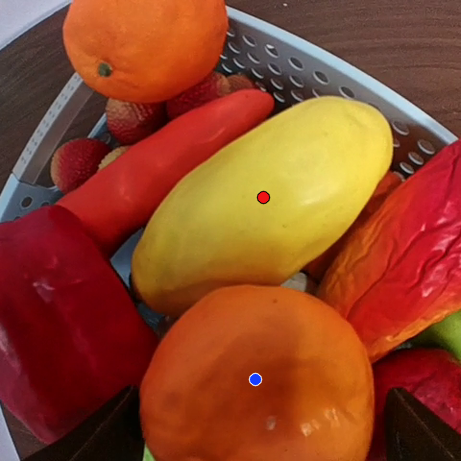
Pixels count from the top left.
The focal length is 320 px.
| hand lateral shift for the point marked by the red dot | Left by 0.1 cm |
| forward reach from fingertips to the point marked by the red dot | 3.0 cm |
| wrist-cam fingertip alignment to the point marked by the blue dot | Left by 0.2 cm, up by 2.7 cm |
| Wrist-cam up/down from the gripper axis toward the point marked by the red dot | Up |
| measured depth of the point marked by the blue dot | 7.2 cm |
